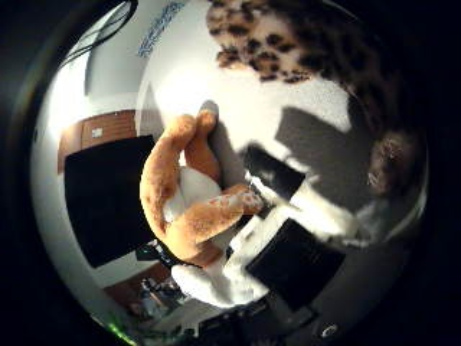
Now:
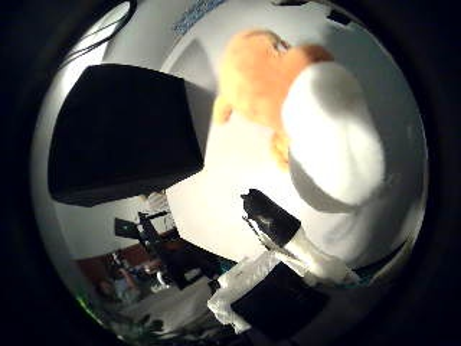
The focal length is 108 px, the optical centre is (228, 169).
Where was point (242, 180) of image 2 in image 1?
hidden
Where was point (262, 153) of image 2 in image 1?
hidden
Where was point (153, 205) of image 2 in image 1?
hidden
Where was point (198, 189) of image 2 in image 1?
hidden
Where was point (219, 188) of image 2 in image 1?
hidden
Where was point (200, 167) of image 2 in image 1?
hidden
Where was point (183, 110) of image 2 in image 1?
hidden
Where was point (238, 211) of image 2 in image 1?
hidden
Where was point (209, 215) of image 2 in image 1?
hidden
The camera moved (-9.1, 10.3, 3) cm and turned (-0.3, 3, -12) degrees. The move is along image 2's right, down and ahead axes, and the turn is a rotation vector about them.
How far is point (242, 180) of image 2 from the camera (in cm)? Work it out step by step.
In image 1: hidden, so can't triangulate
Depth by eye ≈ 16.5 cm
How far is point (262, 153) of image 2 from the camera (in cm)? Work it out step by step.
In image 1: hidden, so can't triangulate
Depth by eye ≈ 13.9 cm
